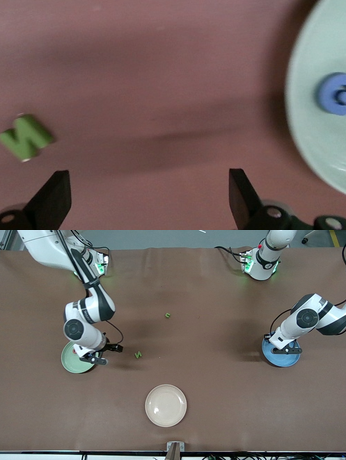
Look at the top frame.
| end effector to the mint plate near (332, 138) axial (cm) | 5 |
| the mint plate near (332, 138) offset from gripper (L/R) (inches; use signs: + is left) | -6 |
